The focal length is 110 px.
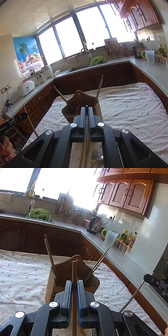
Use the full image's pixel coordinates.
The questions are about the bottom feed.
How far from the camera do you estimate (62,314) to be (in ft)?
0.216

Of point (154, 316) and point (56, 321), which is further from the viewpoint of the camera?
point (154, 316)

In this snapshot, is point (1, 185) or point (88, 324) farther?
point (1, 185)

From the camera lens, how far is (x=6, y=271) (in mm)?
376

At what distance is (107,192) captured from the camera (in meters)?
1.432

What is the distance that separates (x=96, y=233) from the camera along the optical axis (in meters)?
1.533

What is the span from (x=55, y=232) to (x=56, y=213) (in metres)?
0.433

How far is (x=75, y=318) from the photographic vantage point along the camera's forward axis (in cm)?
10.6

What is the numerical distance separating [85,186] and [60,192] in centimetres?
60.2

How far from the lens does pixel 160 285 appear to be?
0.186 m

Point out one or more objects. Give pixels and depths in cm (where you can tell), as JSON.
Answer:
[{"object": "wooden slatted utensil holder", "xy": [69, 278]}, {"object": "brown wooden chopstick", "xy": [74, 316]}, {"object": "flowered tablecloth", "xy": [3, 281], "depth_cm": 32.5}]

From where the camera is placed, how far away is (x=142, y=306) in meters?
0.534

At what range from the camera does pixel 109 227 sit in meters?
1.758

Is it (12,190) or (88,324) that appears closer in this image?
(88,324)

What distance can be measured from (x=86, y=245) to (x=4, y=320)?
3.575ft

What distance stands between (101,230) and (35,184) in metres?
1.315

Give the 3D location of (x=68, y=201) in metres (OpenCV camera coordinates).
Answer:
(-0.221, -0.754, 1.504)

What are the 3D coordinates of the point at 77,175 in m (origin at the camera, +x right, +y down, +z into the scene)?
(-0.080, -1.414, 1.674)
